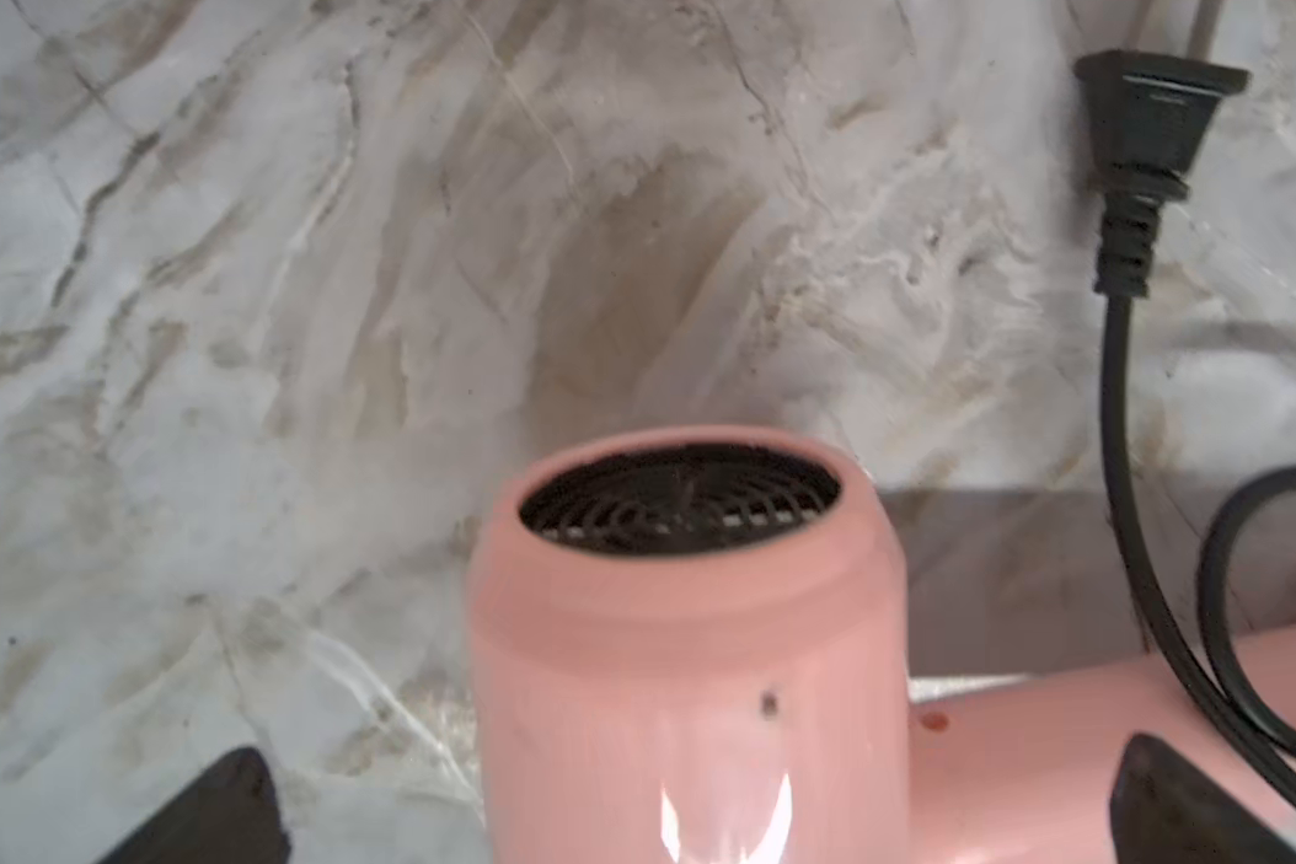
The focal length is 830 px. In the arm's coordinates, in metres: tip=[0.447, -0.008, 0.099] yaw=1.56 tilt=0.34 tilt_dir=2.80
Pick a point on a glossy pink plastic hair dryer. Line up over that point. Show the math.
Glossy pink plastic hair dryer: pixel (678, 632)
Where the gripper would land: (684, 704)
Error right in the image ≈ 0.000 m
Error up in the image ≈ 0.008 m
Image right, in the arm's axes = (cos(yaw), sin(yaw)) = (cos(1.56), sin(1.56)) = (0.011, 1.000)
Image up, in the arm's axes = (-sin(yaw), cos(yaw)) = (-1.000, 0.011)
Move = error right × image right + error up × image up = 0.000 × (0.011, 1.000) + 0.008 × (-1.000, 0.011) = (-0.008, 0.000) m
Target = tip + move = (0.447, -0.008) + (-0.008, 0.000) = (0.439, -0.008) m
Distance to move = √((-0.008)² + 0.000²) = 0.008 m
Lined up before the move (within 0.02 m)? 0.008 < 0.02, so yes
